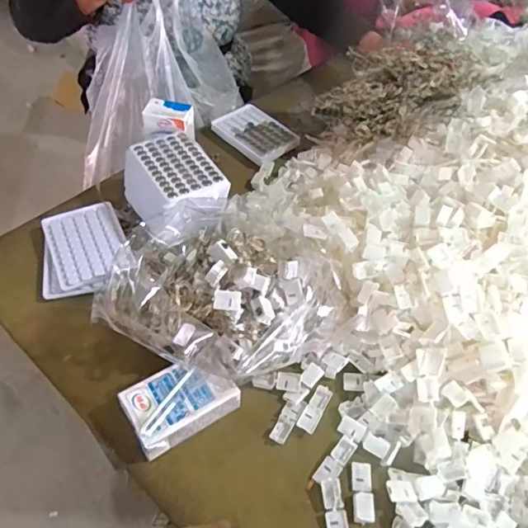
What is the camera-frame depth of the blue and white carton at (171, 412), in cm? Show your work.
Edges: (136, 436), (234, 383)
Actual size across the view ≈ 11.6 cm
Size in pixels = √((234 - 136)² + (436 - 383)²) = 111 px
Focal length ≈ 470 px
Depth = focal length × actual size / size in pixels = 470 × 11.6 / 111 = 49.1 cm
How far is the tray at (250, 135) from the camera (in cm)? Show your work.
Edges: (211, 122), (300, 141)
Actual size across the view ≈ 15.5 cm
Size in pixels = √((300 - 211)² + (141 - 122)²) = 91 px
Depth = focal length × actual size / size in pixels = 470 × 15.5 / 91 = 80.1 cm
